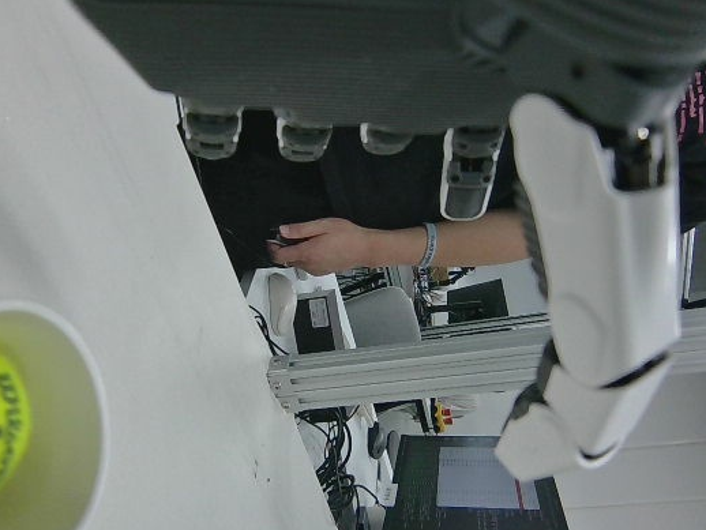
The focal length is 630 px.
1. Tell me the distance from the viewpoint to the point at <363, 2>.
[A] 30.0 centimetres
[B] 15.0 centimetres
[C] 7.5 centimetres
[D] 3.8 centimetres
C
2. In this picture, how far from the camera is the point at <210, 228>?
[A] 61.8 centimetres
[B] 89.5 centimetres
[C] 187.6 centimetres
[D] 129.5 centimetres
A
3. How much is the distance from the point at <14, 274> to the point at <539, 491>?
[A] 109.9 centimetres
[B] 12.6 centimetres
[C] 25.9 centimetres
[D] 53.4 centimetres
A
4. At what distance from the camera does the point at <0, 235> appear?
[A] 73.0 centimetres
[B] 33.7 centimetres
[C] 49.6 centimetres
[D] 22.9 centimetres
B
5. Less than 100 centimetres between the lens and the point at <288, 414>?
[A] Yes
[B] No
A
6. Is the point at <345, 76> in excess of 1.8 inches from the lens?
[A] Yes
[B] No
A
